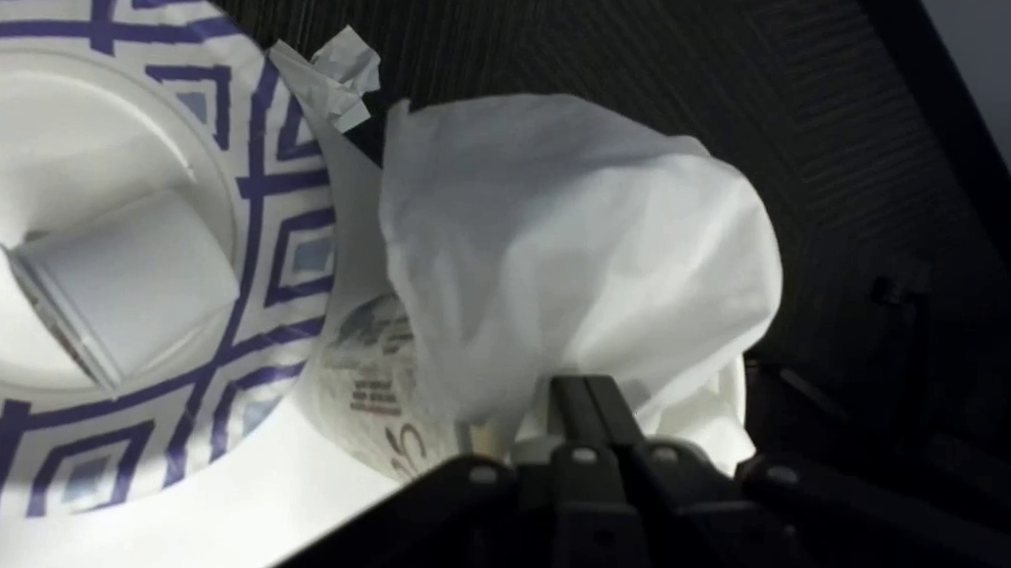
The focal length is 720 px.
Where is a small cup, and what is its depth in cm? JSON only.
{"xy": [123, 277], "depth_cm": 18.4}
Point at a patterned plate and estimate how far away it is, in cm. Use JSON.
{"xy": [24, 106], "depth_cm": 19.9}
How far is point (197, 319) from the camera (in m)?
0.20
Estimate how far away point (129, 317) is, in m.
0.18
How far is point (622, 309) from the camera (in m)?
0.16
